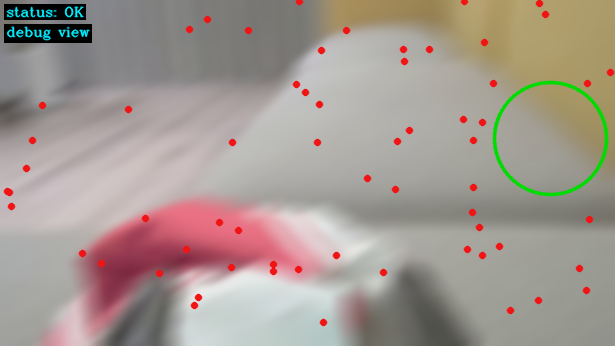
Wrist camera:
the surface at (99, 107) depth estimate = 10 feet.
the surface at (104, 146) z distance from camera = 7 feet.
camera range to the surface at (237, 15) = 12 feet.
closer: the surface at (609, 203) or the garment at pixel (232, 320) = The garment at pixel (232, 320).
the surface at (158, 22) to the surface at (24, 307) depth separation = 11 feet.
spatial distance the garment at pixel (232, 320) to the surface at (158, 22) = 13 feet.
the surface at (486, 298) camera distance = 1 foot.
